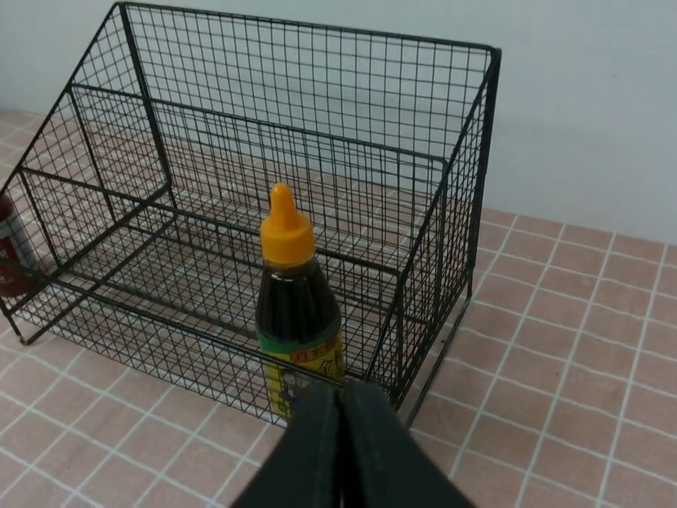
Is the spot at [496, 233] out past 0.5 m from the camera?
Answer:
yep
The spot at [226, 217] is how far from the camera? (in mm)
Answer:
roughly 754 mm
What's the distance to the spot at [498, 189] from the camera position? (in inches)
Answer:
roughly 27.3 in
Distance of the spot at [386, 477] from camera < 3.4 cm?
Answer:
nope
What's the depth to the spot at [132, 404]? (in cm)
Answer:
roughly 54.4 cm
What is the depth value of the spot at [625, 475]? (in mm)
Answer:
roughly 456 mm
